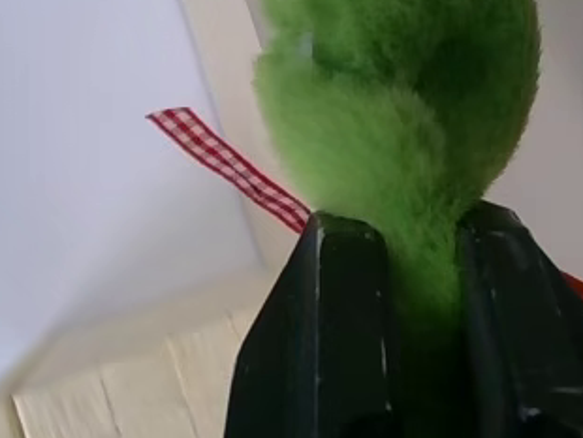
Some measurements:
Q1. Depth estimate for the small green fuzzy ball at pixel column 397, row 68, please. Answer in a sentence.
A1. The estimated depth of the small green fuzzy ball at pixel column 397, row 68 from the camera is 0.081 metres.

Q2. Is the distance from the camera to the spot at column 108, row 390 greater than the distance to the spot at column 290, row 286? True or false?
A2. true

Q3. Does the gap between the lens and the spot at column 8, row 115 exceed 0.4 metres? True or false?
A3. true

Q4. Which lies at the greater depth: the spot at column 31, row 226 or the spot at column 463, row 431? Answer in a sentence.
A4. Of the spot at column 31, row 226 and the spot at column 463, row 431, the more remote from the camera is the spot at column 31, row 226.

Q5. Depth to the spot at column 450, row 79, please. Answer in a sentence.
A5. From where the picture was taken, the spot at column 450, row 79 is about 0.084 metres away.

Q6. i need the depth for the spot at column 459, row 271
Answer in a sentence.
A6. Looking through the camera, the spot at column 459, row 271 is about 0.077 metres away.

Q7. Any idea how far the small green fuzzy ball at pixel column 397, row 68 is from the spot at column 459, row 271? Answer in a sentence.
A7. The spot at column 459, row 271 lies at a distance from the small green fuzzy ball at pixel column 397, row 68 of about 0.023 metres.

